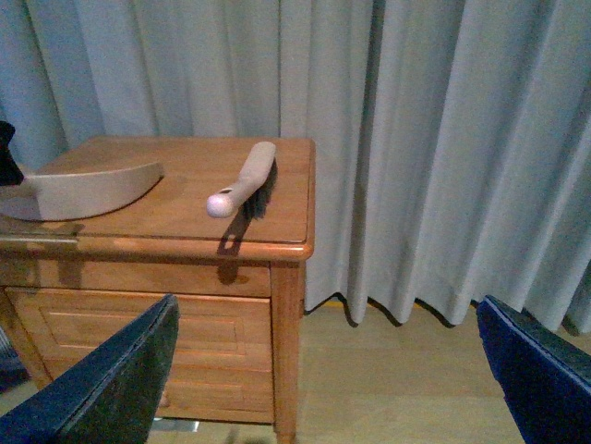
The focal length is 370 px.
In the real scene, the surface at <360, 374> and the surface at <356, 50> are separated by 695 mm, point to point.
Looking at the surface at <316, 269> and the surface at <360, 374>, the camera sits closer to the surface at <360, 374>.
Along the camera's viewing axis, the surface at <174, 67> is 721 mm out.
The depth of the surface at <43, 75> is 731 mm.
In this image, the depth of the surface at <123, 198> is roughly 482 mm.
